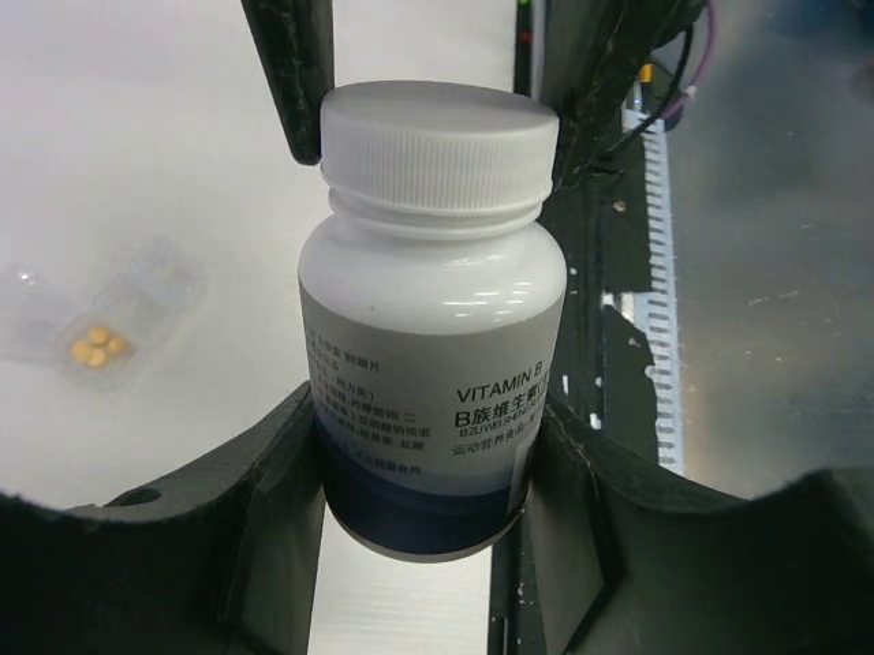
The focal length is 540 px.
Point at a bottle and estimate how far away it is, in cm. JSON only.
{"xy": [430, 314], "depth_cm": 8.4}
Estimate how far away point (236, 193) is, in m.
0.356
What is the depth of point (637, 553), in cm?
6.1
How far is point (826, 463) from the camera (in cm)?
42.2
